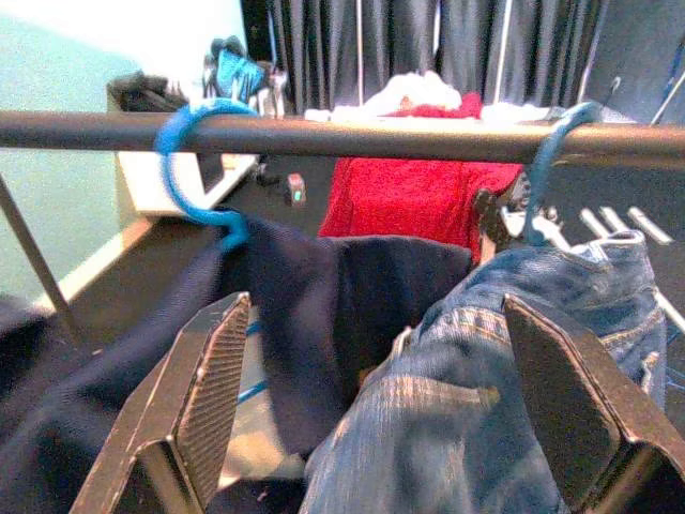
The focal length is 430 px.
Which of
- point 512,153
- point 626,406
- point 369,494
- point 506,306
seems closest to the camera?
point 626,406

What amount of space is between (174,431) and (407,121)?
0.647 feet

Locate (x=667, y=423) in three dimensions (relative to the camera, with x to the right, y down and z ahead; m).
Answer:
(0.051, 0.028, 0.068)

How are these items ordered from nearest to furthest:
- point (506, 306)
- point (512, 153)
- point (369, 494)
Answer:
point (506, 306) → point (369, 494) → point (512, 153)

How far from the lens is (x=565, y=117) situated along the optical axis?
0.20 meters

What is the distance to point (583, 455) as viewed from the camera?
0.248 ft

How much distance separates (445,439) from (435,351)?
3.7 centimetres

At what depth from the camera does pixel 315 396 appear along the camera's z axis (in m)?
0.24

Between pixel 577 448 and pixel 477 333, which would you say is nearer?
pixel 577 448

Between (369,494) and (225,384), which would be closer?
(225,384)

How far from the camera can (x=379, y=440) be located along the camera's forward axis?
6.73 inches

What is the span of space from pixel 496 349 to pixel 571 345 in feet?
0.34

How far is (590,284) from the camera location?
0.21 m

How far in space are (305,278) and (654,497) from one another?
0.655 feet

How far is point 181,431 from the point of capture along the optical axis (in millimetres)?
71

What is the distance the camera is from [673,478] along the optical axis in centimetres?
6.3

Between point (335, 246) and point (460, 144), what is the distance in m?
0.10

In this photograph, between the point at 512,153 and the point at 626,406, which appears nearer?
the point at 626,406

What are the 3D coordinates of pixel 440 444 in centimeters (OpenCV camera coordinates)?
(4.2, 8.3, 18.0)

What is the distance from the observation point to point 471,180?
1218 mm

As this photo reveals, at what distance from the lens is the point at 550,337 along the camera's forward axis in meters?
0.09

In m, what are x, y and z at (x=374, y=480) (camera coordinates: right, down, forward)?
(0.013, 0.091, 0.167)
